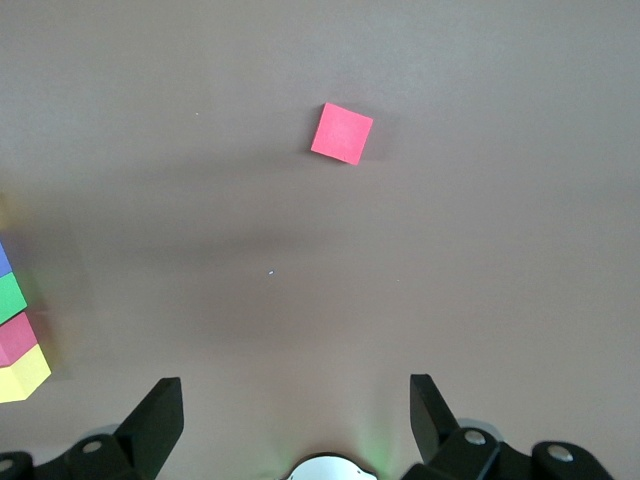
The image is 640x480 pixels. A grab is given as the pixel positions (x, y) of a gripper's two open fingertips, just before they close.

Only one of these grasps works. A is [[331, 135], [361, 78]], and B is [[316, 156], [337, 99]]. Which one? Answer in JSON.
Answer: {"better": "B", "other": "finger_hits_object"}

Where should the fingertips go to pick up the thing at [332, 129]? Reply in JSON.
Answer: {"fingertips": [[310, 123], [369, 143]]}

